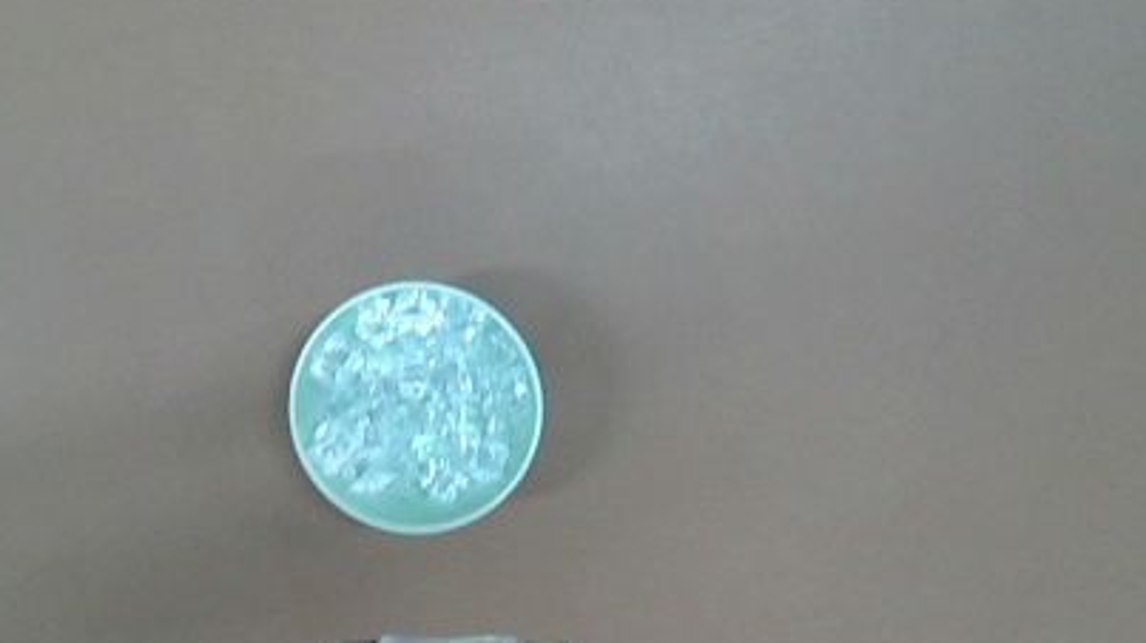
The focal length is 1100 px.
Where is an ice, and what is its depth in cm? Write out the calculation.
Position in the image: (425, 385)
Endpoints: (315, 382), (524, 405)
Apparent size = √((524 - 315)² + (405 - 382)²) = 210 px
Real size ≈ 11.4 cm
Distance from the camera = focal length · real size / apparent size = 1100 · 11.4 / 210 = 59.7 cm
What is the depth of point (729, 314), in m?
0.63
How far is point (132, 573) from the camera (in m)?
0.65
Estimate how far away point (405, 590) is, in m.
0.65
